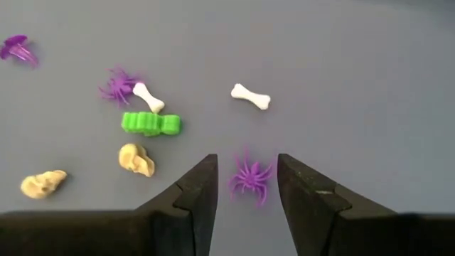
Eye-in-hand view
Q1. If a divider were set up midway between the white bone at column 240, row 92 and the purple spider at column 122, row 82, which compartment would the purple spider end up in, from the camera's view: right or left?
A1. Left.

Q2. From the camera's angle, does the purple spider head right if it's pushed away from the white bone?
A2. No.

